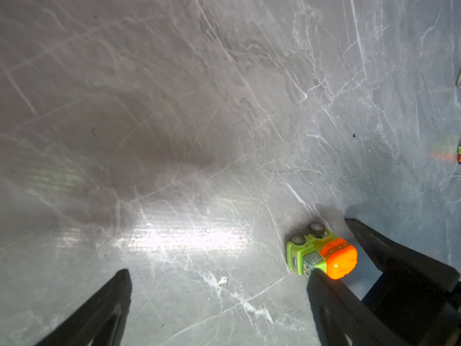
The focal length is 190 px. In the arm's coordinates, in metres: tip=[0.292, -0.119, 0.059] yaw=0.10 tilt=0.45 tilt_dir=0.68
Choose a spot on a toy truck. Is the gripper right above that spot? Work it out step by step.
Toy truck: at (319, 250)
Going straight down, the gripper lands at: (193, 230)
Gap right in the image ≈ 0.103 m
Gap up in the image ≈ -0.028 m
Image right, in the arm's axes = (cos(yaw), sin(yaw)) = (cos(0.10), sin(0.10)) = (0.995, 0.100)
Image up, in the arm's axes = (-sin(yaw), cos(yaw)) = (-0.100, 0.995)
Move = gap right · image right + gap up · image up = 0.103 · (0.995, 0.100) + (-0.028) · (-0.100, 0.995) = (0.105, -0.018) m
Target = tip + move = (0.292, -0.119) + (0.105, -0.018) = (0.397, -0.137) m
Length of the move = √(0.105² + (-0.018)²) = 0.107 m
Lined up (within 0.02 m)? 0.107 ≥ 0.02, so no
